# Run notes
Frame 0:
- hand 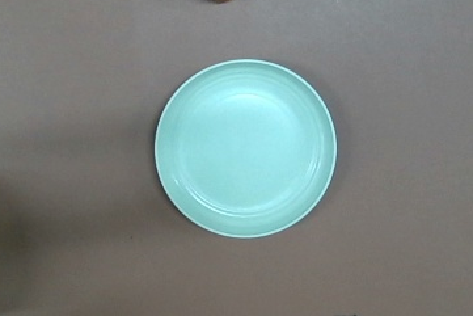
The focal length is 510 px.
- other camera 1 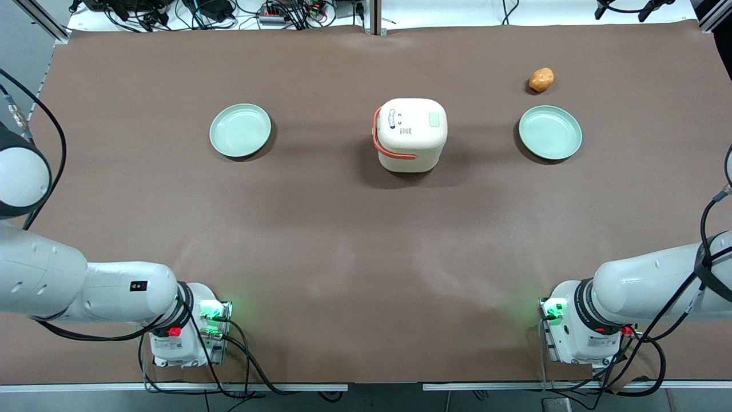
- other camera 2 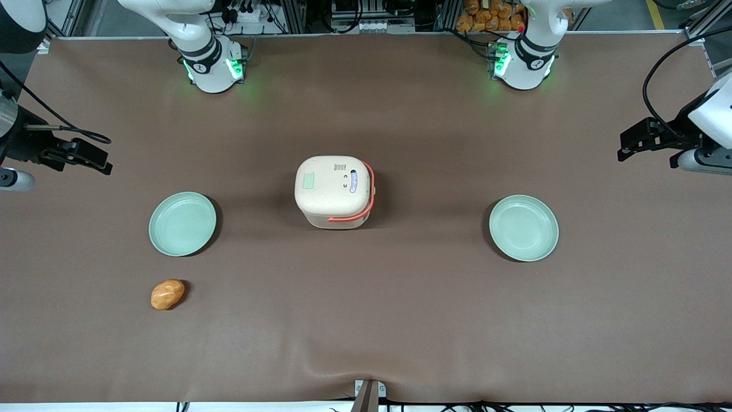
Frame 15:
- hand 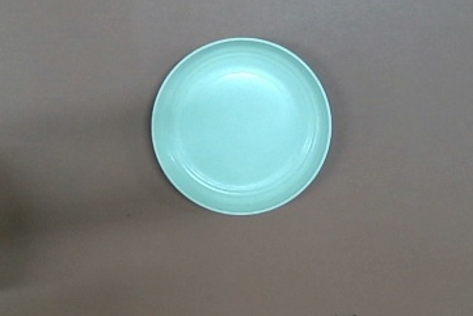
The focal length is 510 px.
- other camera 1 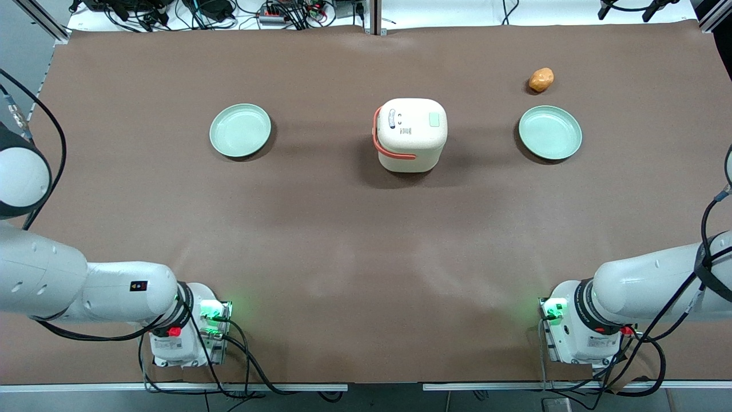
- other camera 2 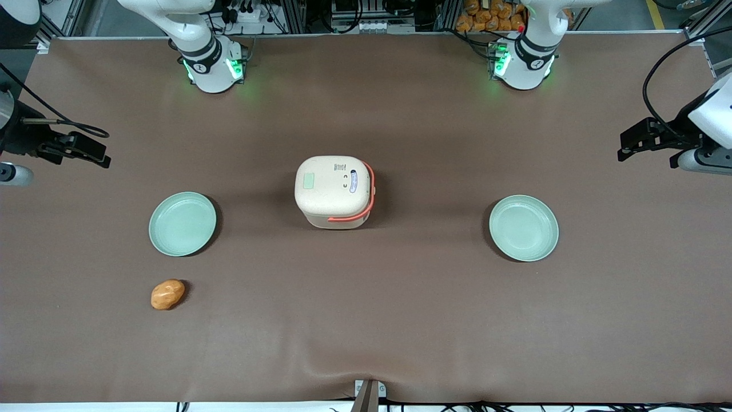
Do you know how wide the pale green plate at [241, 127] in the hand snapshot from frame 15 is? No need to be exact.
201 millimeters
